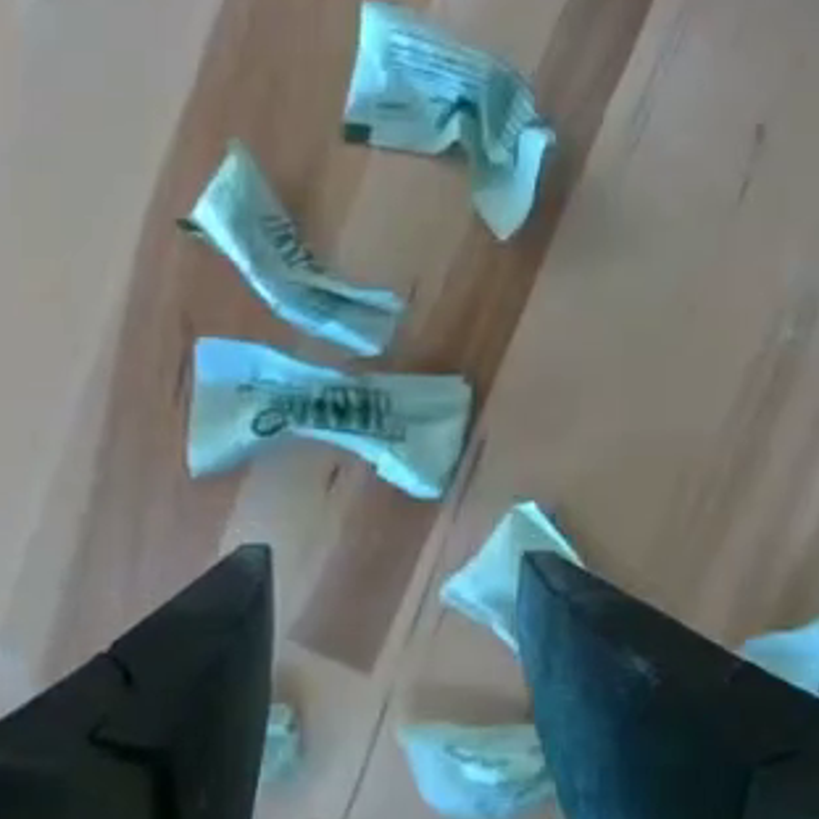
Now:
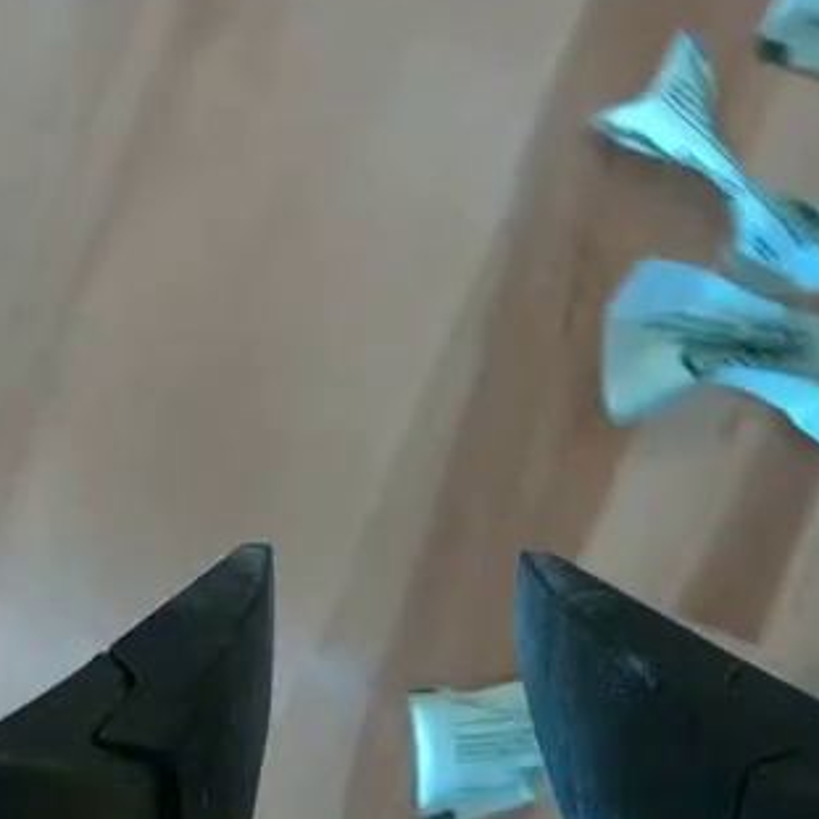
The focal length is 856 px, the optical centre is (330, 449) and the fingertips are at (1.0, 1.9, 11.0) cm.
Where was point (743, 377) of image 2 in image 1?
[319, 434]
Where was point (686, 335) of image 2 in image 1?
[273, 395]
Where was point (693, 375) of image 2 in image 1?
[259, 435]
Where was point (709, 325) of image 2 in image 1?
[283, 388]
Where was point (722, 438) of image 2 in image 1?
[327, 485]
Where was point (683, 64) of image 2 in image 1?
[234, 166]
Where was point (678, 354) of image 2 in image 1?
[254, 415]
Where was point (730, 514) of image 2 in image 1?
[335, 553]
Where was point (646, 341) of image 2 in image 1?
[239, 401]
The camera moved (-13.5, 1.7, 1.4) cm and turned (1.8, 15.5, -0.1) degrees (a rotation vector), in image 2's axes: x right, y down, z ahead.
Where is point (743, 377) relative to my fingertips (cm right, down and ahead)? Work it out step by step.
Match in image 1: (319, 434)
Lens distortion: small
Without the rotation = (319, 434) rotated by (-1.8, -15.5, 0.1) degrees = (81, 461)
Shift in x = 81 − 743 = -662 px
Pixels from centre = 81 − 330 = -249 px
Depth = (focal length × move right − pixels from centre × move ahead) ÷ shift = (856 × (-13.5) − (-249) × 1.4) ÷ (-662) = (-11556 − (-348.6)) ÷ (-662) = -11207.4 ÷ (-662) = 16.9 cm
Right of the camera = (x − centre x) × depth ÷ focal length = (743 − 330) × 16.9 ÷ 856 = 8.2 cm
Down from the camera = (y − centre y) × depth ÷ focal length = (377 − 449) × 16.9 ÷ 856 = -1.4 cm
Offset = (right, down, depth) − fingertips = (8.2, -1.4, 16.9) − (1.0, 1.9, 11.0) = (7.2, -3.3, 5.9) cm
Is that point where the fingertips would close? no
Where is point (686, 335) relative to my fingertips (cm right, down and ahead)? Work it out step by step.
Match in image 1: (273, 395)
Lens distortion: small
Without the rotation = (273, 395) rotated by (-1.8, -15.5, 0.1) degrees = (30, 419)
Shift in x = 30 − 686 = -656 px
Pixels from centre = 30 − 330 = -300 px
Depth = (focal length × move right − pixels from centre × move ahead) ÷ shift = (856 × (-13.5) − (-300) × 1.4) ÷ (-656) = (-11556 − (-420)) ÷ (-656) = -11136 ÷ (-656) = 17.0 cm
Right of the camera = (x − centre x) × depth ÷ focal length = (686 − 330) × 17.0 ÷ 856 = 7.1 cm
Down from the camera = (y − centre y) × depth ÷ focal length = (335 − 449) × 17.0 ÷ 856 = -2.3 cm
Offset = (right, down, depth) − fingertips = (7.1, -2.3, 17.0) − (1.0, 1.9, 11.0) = (6.1, -4.2, 6.0) cm
Is that point where the fingertips would close? no
